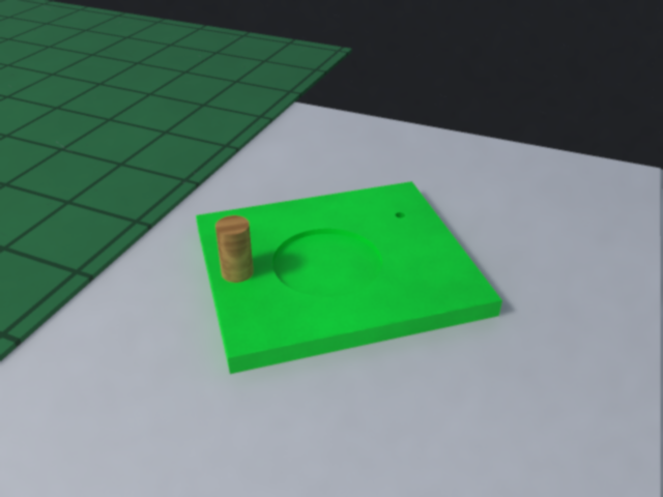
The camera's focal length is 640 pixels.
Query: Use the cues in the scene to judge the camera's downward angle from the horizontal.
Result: 37 deg
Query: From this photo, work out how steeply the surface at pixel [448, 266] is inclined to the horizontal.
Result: 0 deg
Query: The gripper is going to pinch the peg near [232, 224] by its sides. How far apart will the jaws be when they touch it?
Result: 1.4 centimeters
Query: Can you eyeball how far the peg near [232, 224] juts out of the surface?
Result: 2.5 centimeters
